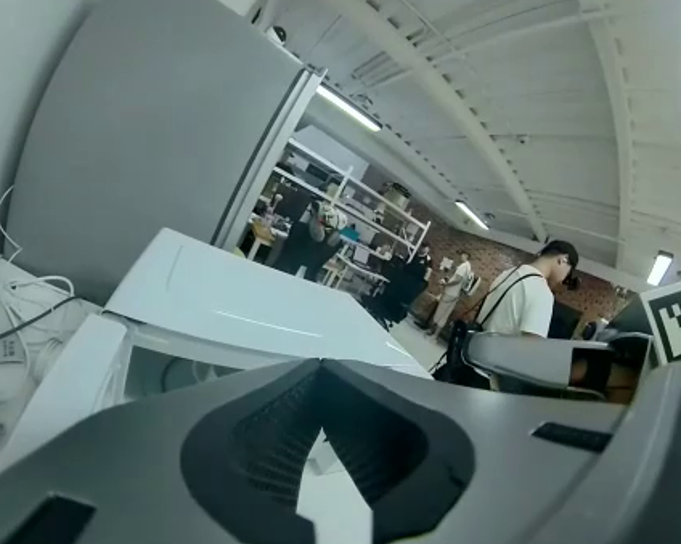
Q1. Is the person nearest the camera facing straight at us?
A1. No, they're turned to the side.

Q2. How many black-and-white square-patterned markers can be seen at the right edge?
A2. There is one, partly cut off by the frame.

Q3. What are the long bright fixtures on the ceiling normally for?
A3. Lighting the room.

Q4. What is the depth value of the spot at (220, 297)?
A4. 0.28 meters.

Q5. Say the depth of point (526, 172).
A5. 2.62 meters.

